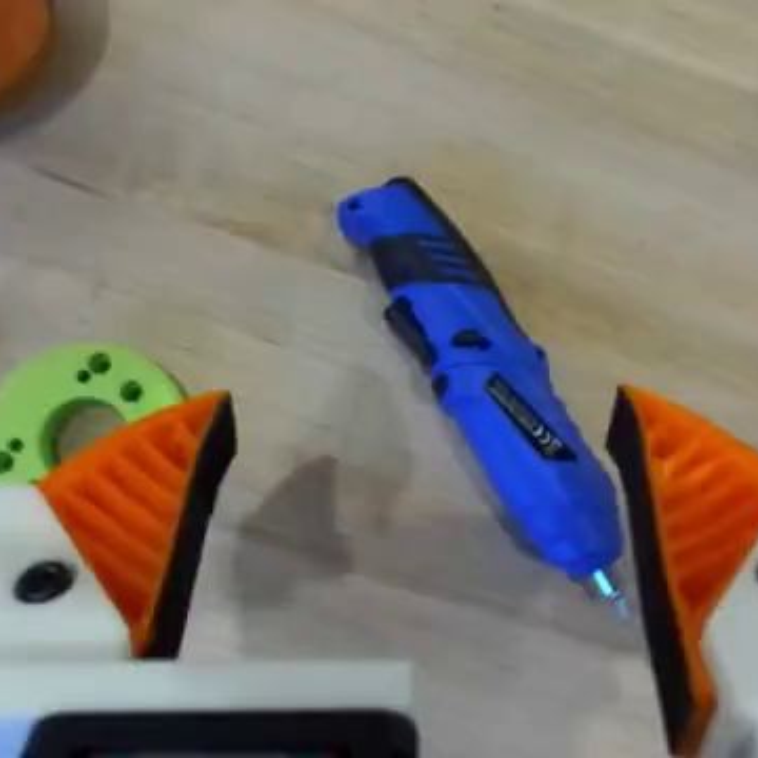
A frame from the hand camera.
Q1. Let me know the length of the screwdriver at pixel (493, 411). Report lengths in inches. Tell me briefly.
A1. close to 8.6 inches

Q2. need width of the screwdriver at pixel (493, 411)
Report lengths in inches. Tell me briefly.
A2. Around 2.1 inches, I'd say.

